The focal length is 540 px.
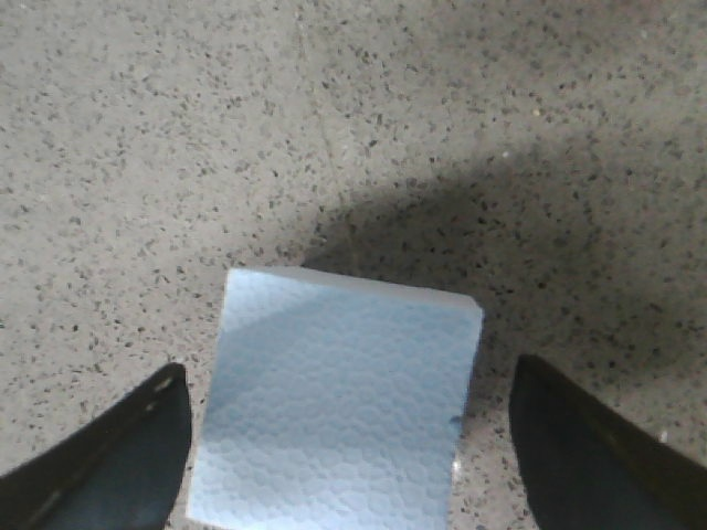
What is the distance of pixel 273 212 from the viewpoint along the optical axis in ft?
0.628

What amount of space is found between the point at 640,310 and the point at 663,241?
22 millimetres

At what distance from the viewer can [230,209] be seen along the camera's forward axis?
0.194 meters

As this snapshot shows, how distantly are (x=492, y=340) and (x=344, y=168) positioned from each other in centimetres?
7.6

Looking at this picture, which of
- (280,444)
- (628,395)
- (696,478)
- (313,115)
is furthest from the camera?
(313,115)

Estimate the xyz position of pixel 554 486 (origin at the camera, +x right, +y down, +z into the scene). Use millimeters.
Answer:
(36, 41, 96)

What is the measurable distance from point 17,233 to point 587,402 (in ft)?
0.679

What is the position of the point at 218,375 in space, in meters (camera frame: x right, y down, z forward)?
(-0.031, 0.029, 0.129)

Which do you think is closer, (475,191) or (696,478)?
(696,478)

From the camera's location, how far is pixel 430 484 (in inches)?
4.67

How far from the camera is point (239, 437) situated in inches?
5.00

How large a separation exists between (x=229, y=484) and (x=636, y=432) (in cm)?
8.8

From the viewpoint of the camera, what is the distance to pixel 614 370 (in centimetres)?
16.9

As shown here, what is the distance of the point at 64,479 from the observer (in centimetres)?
7.3

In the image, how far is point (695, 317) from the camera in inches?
6.53

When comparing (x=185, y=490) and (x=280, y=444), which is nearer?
(x=280, y=444)

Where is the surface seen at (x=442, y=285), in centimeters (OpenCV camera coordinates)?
(3.1, 1.1, 18.0)

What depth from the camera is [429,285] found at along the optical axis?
0.181 metres

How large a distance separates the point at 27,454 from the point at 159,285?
0.083 meters

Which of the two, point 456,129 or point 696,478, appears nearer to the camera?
point 696,478

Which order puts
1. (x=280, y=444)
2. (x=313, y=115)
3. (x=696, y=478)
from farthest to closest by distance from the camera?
(x=313, y=115)
(x=280, y=444)
(x=696, y=478)

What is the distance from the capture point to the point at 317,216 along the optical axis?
0.188 metres

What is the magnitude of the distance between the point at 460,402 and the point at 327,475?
1.34 inches
